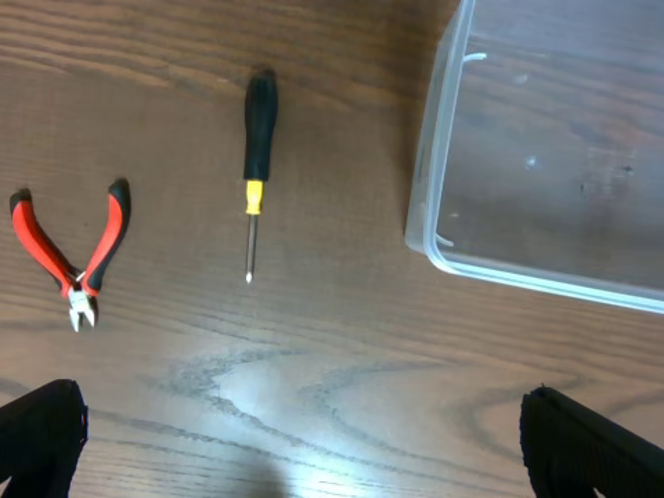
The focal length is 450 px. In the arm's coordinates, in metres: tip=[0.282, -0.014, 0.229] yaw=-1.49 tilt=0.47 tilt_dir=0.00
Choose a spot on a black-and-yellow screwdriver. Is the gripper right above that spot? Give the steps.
Black-and-yellow screwdriver: at (263, 83)
Where the gripper would land: (291, 297)
Gap right in the picture ≈ -0.021 m
Gap up in the picture ≈ 0.156 m
Picture right, in the arm's axes = (cos(yaw), sin(yaw)) = (cos(-1.49), sin(-1.49)) = (0.081, -0.997)
Picture up, in the arm's axes = (-sin(yaw), cos(yaw)) = (0.997, 0.081)
Move = gap right × picture right + gap up × picture up = -0.021 × (0.081, -0.997) + 0.156 × (0.997, 0.081) = (0.154, 0.034) m
New position = tip + move = (0.282, -0.014) + (0.154, 0.034) = (0.436, 0.020) m
Length of the move = √(0.154² + 0.034²) = 0.158 m
Lined up (within 0.02 m)? 0.158 ≥ 0.02, so no
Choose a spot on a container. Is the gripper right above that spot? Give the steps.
Container: at (576, 202)
Where the gripper would land: (291, 297)
Gap right in the picture ≈ 0.216 m
Gap up in the picture ≈ 0.072 m
Picture right, in the arm's axes = (cos(yaw), sin(yaw)) = (cos(-1.49), sin(-1.49)) = (0.081, -0.997)
Picture up, in the arm's axes = (-sin(yaw), cos(yaw)) = (0.997, 0.081)
Move = gap right × picture right + gap up × picture up = 0.216 × (0.081, -0.997) + 0.072 × (0.997, 0.081) = (0.089, -0.210) m
New position = tip + move = (0.282, -0.014) + (0.089, -0.210) = (0.371, -0.224) m
Length of the move = √(0.089² + (-0.210)²) = 0.228 m
Lined up (within 0.02 m)? 0.228 ≥ 0.02, so no
